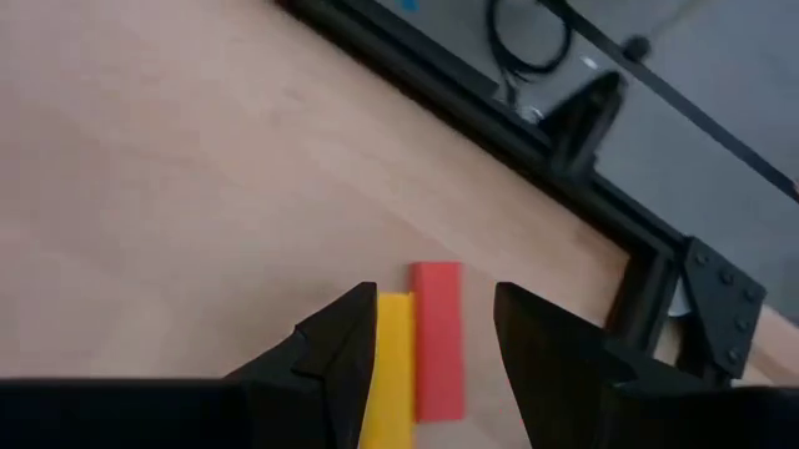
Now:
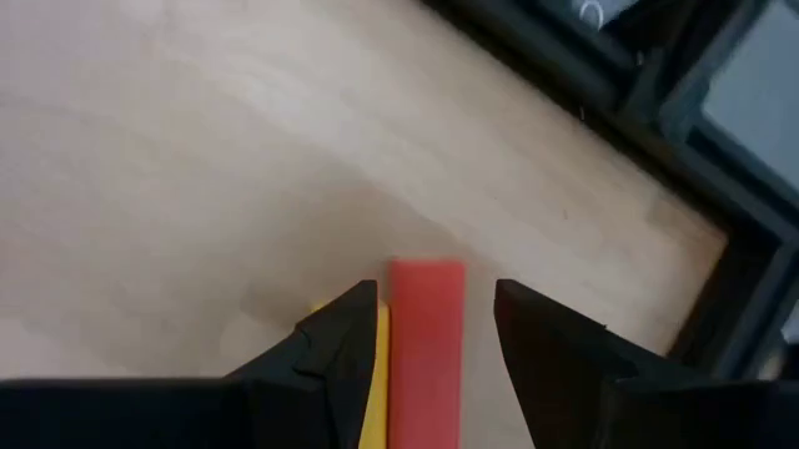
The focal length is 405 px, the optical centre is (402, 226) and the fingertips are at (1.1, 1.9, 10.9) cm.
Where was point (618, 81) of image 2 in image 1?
[544, 153]
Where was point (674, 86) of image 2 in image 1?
[577, 155]
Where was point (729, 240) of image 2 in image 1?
[631, 257]
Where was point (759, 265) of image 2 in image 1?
[645, 267]
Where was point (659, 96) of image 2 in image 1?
[568, 161]
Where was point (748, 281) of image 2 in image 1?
[641, 279]
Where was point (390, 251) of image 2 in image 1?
[406, 256]
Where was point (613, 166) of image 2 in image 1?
[547, 206]
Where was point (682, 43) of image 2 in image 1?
[579, 130]
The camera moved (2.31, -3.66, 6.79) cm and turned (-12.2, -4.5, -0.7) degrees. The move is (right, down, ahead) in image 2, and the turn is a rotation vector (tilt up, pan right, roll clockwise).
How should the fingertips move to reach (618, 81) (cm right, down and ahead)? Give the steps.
Match in image 1: (544, 153)
Lens distortion: small
With the camera's turn undone = (544, 153) rotated by (12.2, 4.5, 0.7) degrees = (593, 57)
Parallax in x = 593 - 618 = -25 px
Pixels from centre = 593 - 402 = 191 px
Depth = (focal length * move right - pixels from centre * move ahead) / parallax = (405 * 2.31 - 191 * 6.79) / (-25) = (935.55 - 1296.89) / (-25) = -361.34 / (-25) = 14.5 cm
Right of the camera = (x - centre x) * depth / focal length = (618 - 402) * 14.5 / 405 = 7.7 cm
Down from the camera = (y - centre y) * depth / focal length = (81 - 226) * 14.5 / 405 = -5.2 cm
From the fingertips = (right, down, depth) - fingertips = (7.7, -5.2, 14.5) - (1.1, 1.9, 10.9) = (6.6, -7.1, 3.6) cm
Between the fingers? no
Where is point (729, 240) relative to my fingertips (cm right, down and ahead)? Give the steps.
Match in image 1: (631, 257)
Lens distortion: small
With the camera's turn undone = (631, 257) rotated by (12.2, 4.5, 0.7) degrees = (677, 173)
Parallax in y = 173 - 240 = -67 px
Pixels from centre = 173 - 226 = -53 px
Depth = (focal length * move down - pixels from centre * move ahead) / parallax = (405 * (-3.66) - (-53) * 6.79) / (-67) = (-1482.3 - (-359.87)) / (-67) = -1122.43 / (-67) = 16.8 cm
Right of the camera: about 13.8 cm
Down from the camera: about 0.6 cm
From the fingertips = (right, down, depth) - fingertips = (13.8, 0.6, 16.8) - (1.1, 1.9, 10.9) = (12.7, -1.3, 5.9) cm
Between the fingers? no
